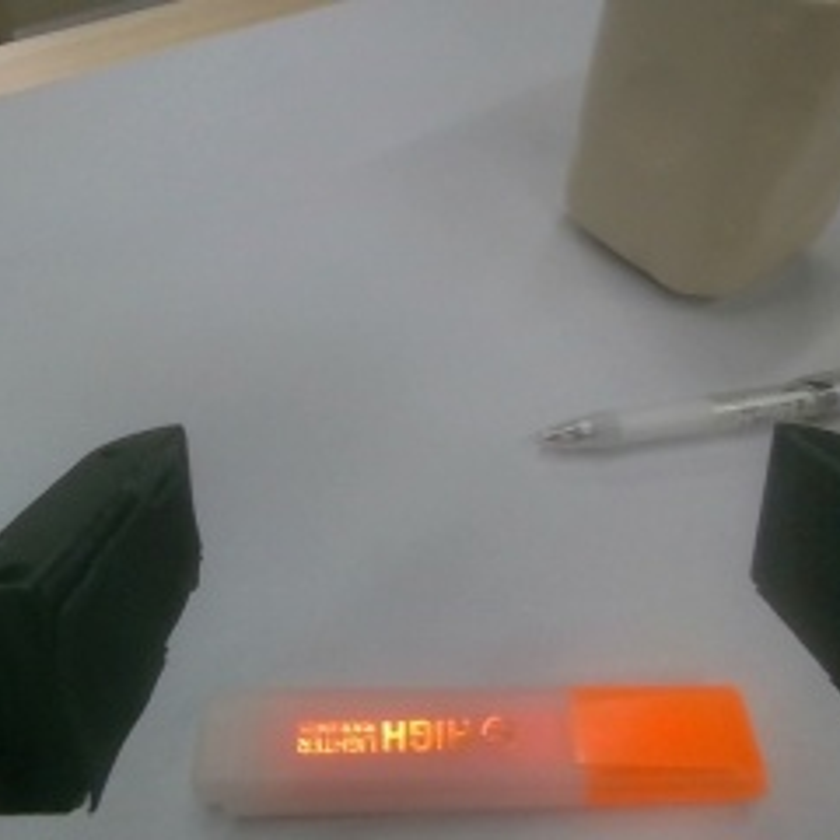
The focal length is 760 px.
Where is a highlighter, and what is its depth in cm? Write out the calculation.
Pixel: (484, 747)
Opposite edges: (200, 756), (760, 743)
Apparent size = √((760 - 200)² + (756 - 743)²) = 560 px
True size ≈ 12.2 cm
Depth = focal length × true size / apparent size = 760 × 12.2 / 560 = 16.6 cm
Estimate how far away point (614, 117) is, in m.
0.251
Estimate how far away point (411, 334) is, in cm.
26.1
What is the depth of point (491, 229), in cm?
30.0
